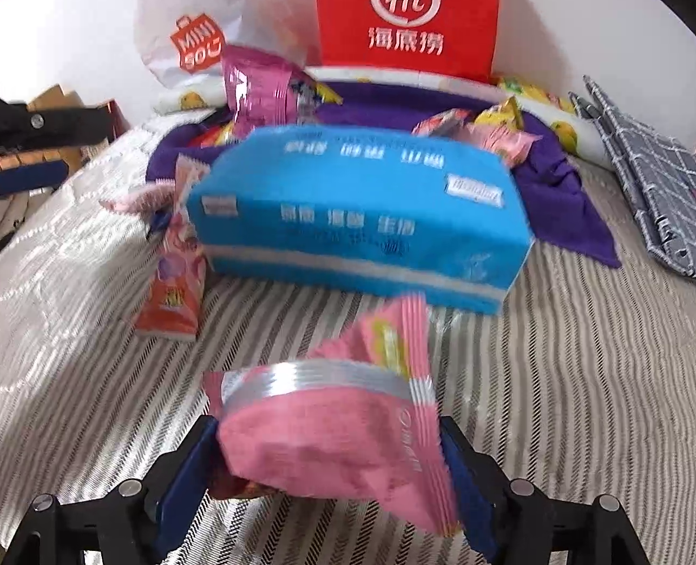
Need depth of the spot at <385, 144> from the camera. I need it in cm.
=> about 16.0 cm
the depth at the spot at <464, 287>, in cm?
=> about 14.9 cm
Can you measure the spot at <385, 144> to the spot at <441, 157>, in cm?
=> about 2.9 cm
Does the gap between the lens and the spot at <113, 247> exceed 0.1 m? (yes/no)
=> yes
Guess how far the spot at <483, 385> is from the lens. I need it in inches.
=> about 5.3 in
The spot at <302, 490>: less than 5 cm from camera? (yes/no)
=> no
